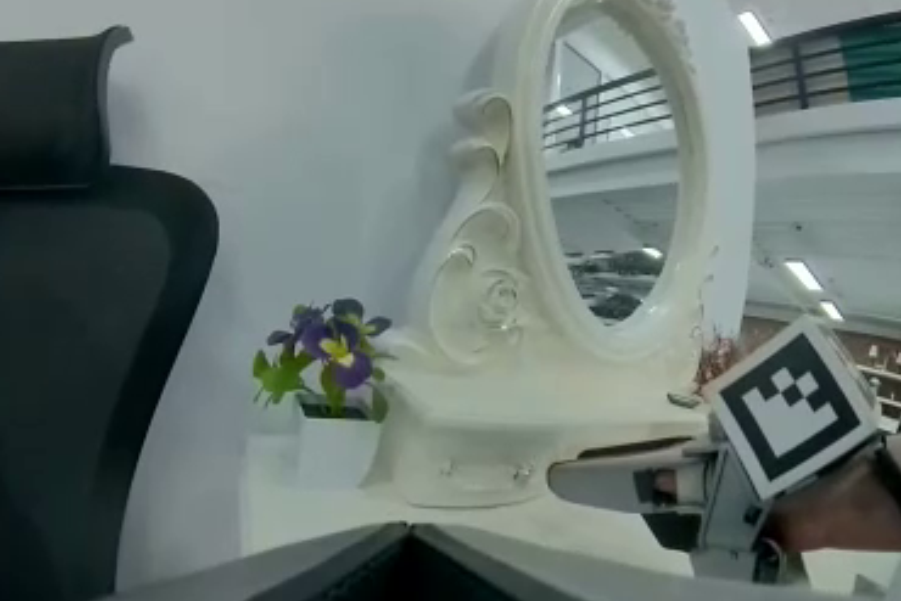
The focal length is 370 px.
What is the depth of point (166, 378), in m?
0.262
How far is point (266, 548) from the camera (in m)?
0.212
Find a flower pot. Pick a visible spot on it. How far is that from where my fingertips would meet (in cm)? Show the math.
Where the fingertips would meet: at (427, 509), depth ≈ 11.0 cm
Flower pot: at (337, 448), depth ≈ 28.4 cm
Ahead = object depth − fingertip depth = 28.4 − 11.0 = 17.4 cm
Right of the fingertips ≈ -6.0 cm
Down from the fingertips ≈ 3.3 cm
Straight-line distance = √(ahead² + right² + down²) = √(17.4² + (-6.0)² + 3.3²) = 18.7 cm
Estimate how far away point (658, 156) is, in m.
0.565
